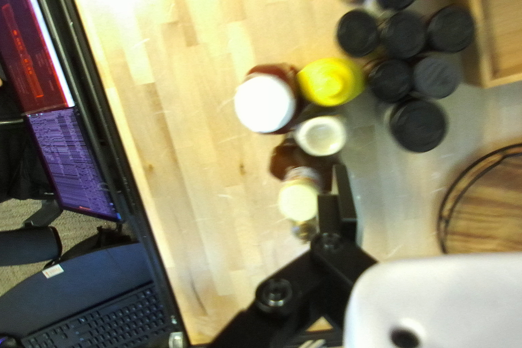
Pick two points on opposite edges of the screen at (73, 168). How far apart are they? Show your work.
Physical size: about 16.9 cm
Endpoints: (50, 112), (92, 215)
Size in the image = sqrt((92 - 50)^2 + (215 - 112)^2) = 111 px
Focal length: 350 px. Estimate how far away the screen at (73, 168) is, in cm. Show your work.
Depth = focal length * physical size / size in the image = 350 * 16.9 / 111 = 53.3 cm
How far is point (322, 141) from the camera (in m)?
0.35
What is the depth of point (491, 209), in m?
0.48
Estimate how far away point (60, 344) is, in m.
0.87
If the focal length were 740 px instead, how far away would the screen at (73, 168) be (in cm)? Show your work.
Depth = focal length * physical size / size in the image = 740 * 16.9 / 111 = 112.7 cm
